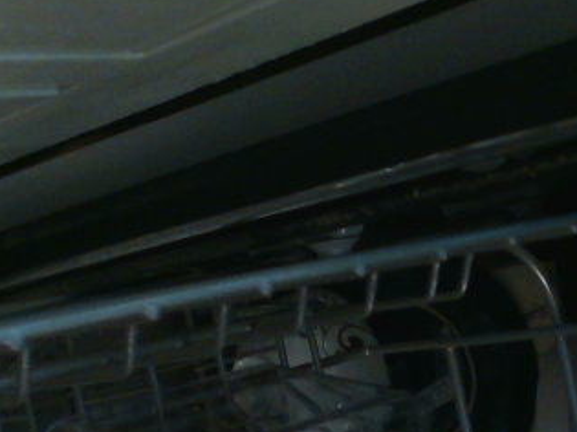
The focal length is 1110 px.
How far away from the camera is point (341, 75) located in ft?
1.23

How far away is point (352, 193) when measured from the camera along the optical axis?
0.41 meters

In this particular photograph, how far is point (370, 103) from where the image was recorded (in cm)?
40.1

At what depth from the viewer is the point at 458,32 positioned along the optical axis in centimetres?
34.4

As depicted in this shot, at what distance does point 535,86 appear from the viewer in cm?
35.0

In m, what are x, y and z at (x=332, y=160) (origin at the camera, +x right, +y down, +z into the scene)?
(0.016, -0.021, 0.408)

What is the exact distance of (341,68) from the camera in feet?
1.22

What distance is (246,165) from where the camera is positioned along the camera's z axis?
433 mm

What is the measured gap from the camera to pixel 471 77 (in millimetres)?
363

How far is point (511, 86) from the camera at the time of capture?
35.5 centimetres
